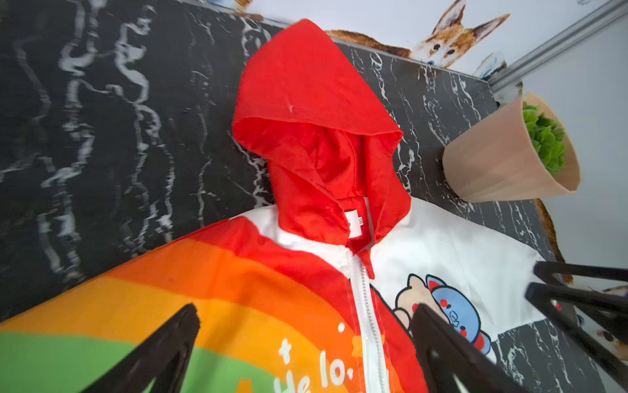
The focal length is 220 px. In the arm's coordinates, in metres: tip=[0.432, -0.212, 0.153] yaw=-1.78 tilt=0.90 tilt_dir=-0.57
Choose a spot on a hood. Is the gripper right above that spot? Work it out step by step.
Hood: pixel (312, 120)
Where the gripper would land: (254, 296)
Gap right in the picture ≈ 0.044 m
Gap up in the picture ≈ 0.168 m
Picture right, in the arm's axes = (cos(yaw), sin(yaw)) = (cos(-1.78), sin(-1.78)) = (-0.208, -0.978)
Picture up, in the arm's axes = (-sin(yaw), cos(yaw)) = (0.978, -0.208)
Move = gap right × picture right + gap up × picture up = 0.044 × (-0.208, -0.978) + 0.168 × (0.978, -0.208) = (0.155, -0.078) m
Goal = tip + move = (0.432, -0.212) + (0.155, -0.078) = (0.587, -0.290) m
Length of the move = √(0.155² + (-0.078)²) = 0.174 m
Lined up (within 0.02 m)? 0.174 ≥ 0.02, so no
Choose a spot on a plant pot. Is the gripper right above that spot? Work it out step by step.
Plant pot: pixel (494, 167)
Where the gripper would land: (254, 296)
Gap right in the picture ≈ 0.300 m
Gap up in the picture ≈ 0.148 m
Picture right, in the arm's axes = (cos(yaw), sin(yaw)) = (cos(-1.78), sin(-1.78)) = (-0.208, -0.978)
Picture up, in the arm's axes = (-sin(yaw), cos(yaw)) = (0.978, -0.208)
Move = gap right × picture right + gap up × picture up = 0.300 × (-0.208, -0.978) + 0.148 × (0.978, -0.208) = (0.082, -0.324) m
Goal = tip + move = (0.432, -0.212) + (0.082, -0.324) = (0.514, -0.536) m
Length of the move = √(0.082² + (-0.324)²) = 0.334 m
Lined up (within 0.02 m)? 0.334 ≥ 0.02, so no
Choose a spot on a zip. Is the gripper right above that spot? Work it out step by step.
Zip: pixel (376, 373)
Where the gripper would land: (254, 296)
Gap right in the picture ≈ 0.131 m
Gap up in the picture ≈ -0.072 m
Picture right, in the arm's axes = (cos(yaw), sin(yaw)) = (cos(-1.78), sin(-1.78)) = (-0.208, -0.978)
Picture up, in the arm's axes = (-sin(yaw), cos(yaw)) = (0.978, -0.208)
Move = gap right × picture right + gap up × picture up = 0.131 × (-0.208, -0.978) + (-0.072) × (0.978, -0.208) = (-0.098, -0.113) m
Goal = tip + move = (0.432, -0.212) + (-0.098, -0.113) = (0.334, -0.325) m
Length of the move = √((-0.098)² + (-0.113)²) = 0.150 m
Lined up (within 0.02 m)? 0.150 ≥ 0.02, so no
